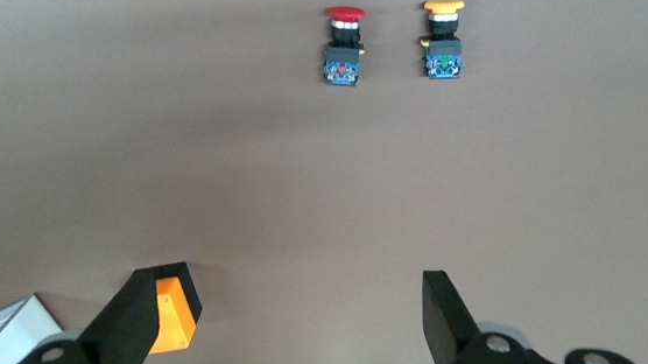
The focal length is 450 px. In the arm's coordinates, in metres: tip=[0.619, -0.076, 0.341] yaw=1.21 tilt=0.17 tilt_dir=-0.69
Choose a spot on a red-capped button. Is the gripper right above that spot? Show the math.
Red-capped button: pixel (349, 14)
Where the gripper would land: (324, 83)
Gap right in the image ≈ 0.026 m
Gap up in the image ≈ 0.076 m
Image right, in the arm's axes = (cos(yaw), sin(yaw)) = (cos(1.21), sin(1.21)) = (0.353, 0.936)
Image up, in the arm's axes = (-sin(yaw), cos(yaw)) = (-0.936, 0.353)
Move = gap right × image right + gap up × image up = 0.026 × (0.353, 0.936) + 0.076 × (-0.936, 0.353) = (-0.062, 0.051) m
Target = tip + move = (0.619, -0.076) + (-0.062, 0.051) = (0.557, -0.025) m
Length of the move = √((-0.062)² + 0.051²) = 0.080 m
Lined up (within 0.02 m)? 0.080 ≥ 0.02, so no
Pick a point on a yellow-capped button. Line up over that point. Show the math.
Yellow-capped button: pixel (439, 6)
Where the gripper would land: (324, 83)
Gap right in the image ≈ 0.114 m
Gap up in the image ≈ 0.084 m
Image right, in the arm's axes = (cos(yaw), sin(yaw)) = (cos(1.21), sin(1.21)) = (0.353, 0.936)
Image up, in the arm's axes = (-sin(yaw), cos(yaw)) = (-0.936, 0.353)
Move = gap right × image right + gap up × image up = 0.114 × (0.353, 0.936) + 0.084 × (-0.936, 0.353) = (-0.038, 0.136) m
Target = tip + move = (0.619, -0.076) + (-0.038, 0.136) = (0.581, 0.060) m
Length of the move = √((-0.038)² + 0.136²) = 0.141 m
Already lined up (within 0.02 m)? 0.141 ≥ 0.02, so no
